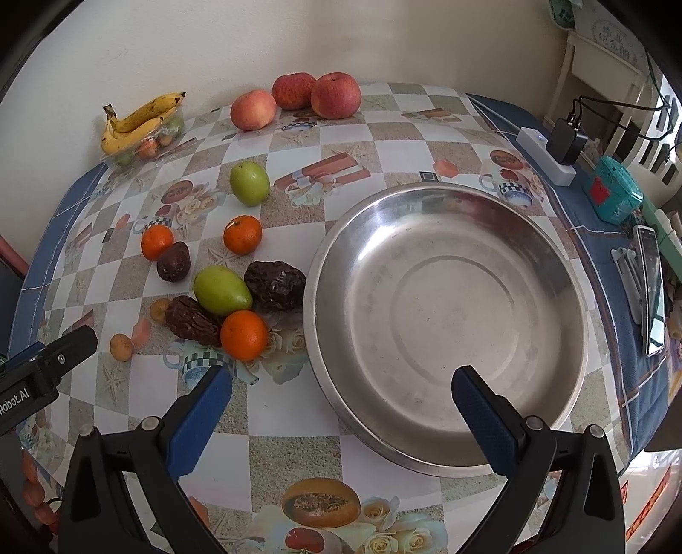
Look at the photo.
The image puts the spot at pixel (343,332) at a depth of 18.8cm.
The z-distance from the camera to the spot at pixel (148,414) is 16.8cm.
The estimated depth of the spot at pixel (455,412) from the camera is 16.1cm.
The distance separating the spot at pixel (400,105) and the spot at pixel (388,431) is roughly 45.9cm.
